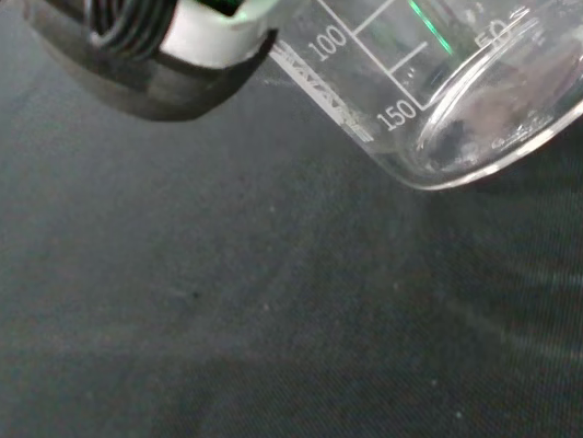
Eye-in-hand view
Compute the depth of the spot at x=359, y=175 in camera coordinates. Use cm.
Close to 18 centimetres.
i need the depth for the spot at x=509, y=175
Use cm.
15 centimetres.
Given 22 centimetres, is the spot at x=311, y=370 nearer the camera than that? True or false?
true
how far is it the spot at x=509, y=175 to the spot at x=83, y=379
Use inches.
About 5 inches, straight-line.
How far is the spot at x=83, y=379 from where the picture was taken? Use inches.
Around 8 inches.
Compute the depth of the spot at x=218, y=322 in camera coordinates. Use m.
Close to 0.17 metres.
